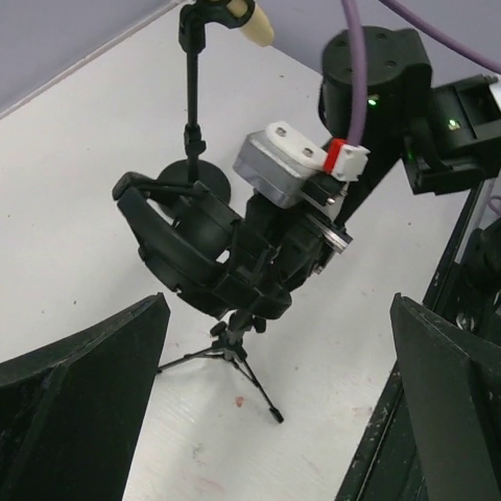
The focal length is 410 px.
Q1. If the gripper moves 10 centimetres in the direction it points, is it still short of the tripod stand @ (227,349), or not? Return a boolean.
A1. true

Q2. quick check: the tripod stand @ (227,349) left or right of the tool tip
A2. Looks like left.

